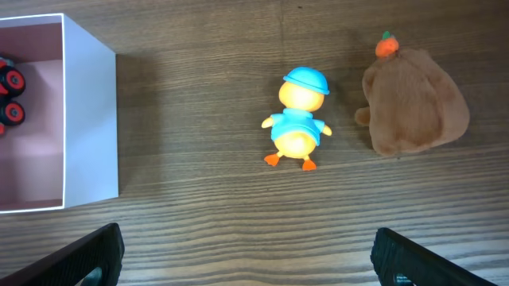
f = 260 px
If tape were laid horizontally from the left edge of the picture, which would it reach only using more tape, the brown plush or the blue cap located at [305, 76]?
(A) the blue cap (B) the brown plush
=> B
Which direction should a lid resting on the blue cap located at [305, 76] be shifted in the image to cover the brown plush instead, right or left?
(A) left (B) right
=> B
